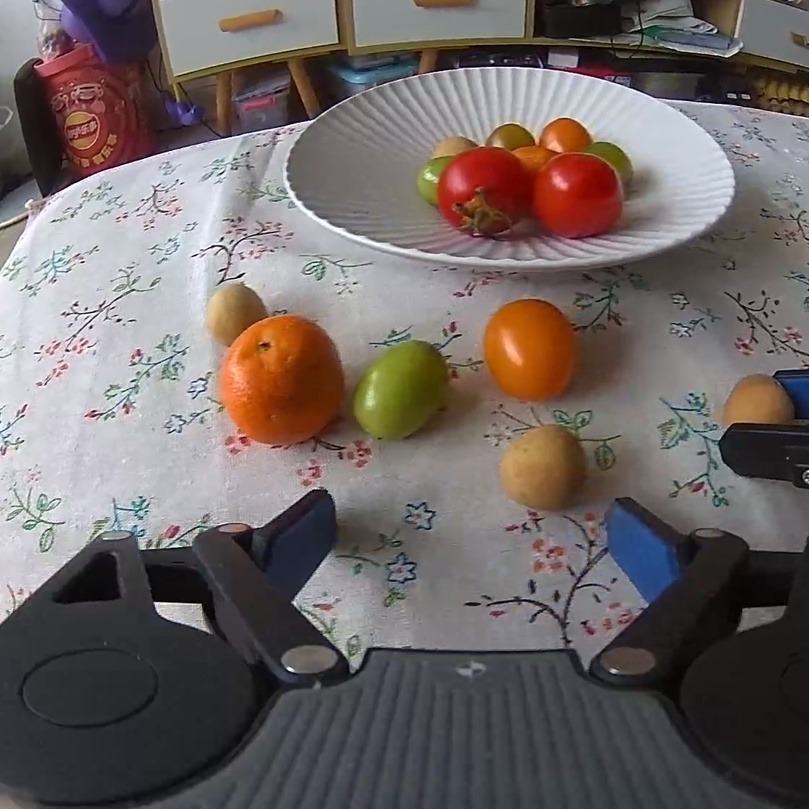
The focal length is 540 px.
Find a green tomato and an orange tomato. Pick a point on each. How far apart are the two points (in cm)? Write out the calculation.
Green tomato: at (401, 388), depth ≈ 16.4 cm
Orange tomato: at (529, 348), depth ≈ 17.3 cm
Gap across the image ≈ 4.2 cm
Depth gap = 17.3 − 16.4 = 0.9 cm
Distance = √(gap across the image² + depth gap²) = √(4.2² + 0.9²) = 4.3 cm
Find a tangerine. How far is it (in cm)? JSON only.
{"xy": [282, 379], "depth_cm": 15.4}
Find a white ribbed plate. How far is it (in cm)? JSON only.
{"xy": [356, 172], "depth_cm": 24.5}
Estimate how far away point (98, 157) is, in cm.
96.1
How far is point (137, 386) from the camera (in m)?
0.191
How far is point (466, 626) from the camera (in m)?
0.136
